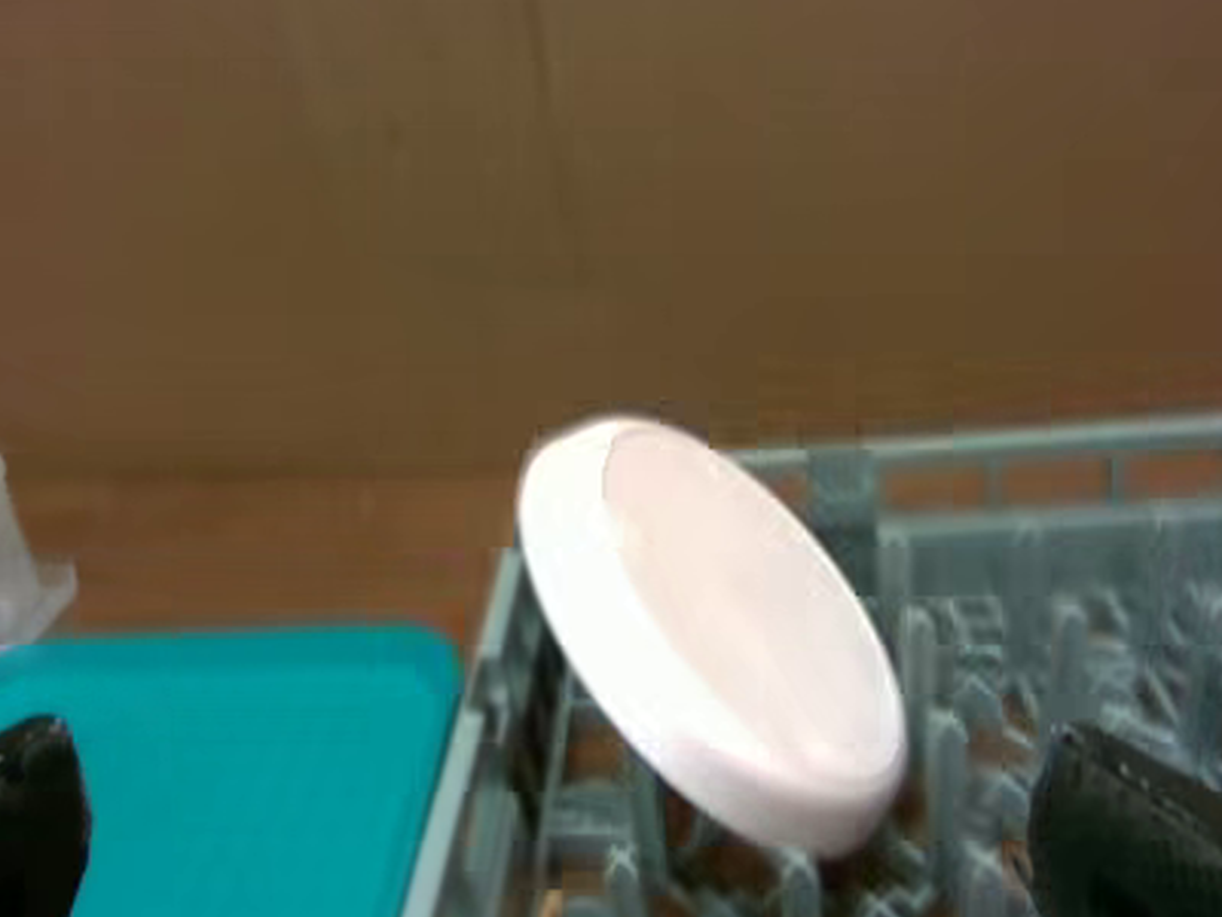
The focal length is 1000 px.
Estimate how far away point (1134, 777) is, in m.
0.080
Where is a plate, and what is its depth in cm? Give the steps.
Pixel: (713, 637)
Edge pixels: (562, 435), (870, 831)
Apparent span = √((870 - 562)² + (831 - 435)²) = 502 px
True span ≈ 17.2 cm
Depth = focal length × true span / apparent span = 1000 × 17.2 / 502 = 34.3 cm
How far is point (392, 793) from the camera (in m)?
0.456
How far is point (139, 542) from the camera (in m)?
0.704
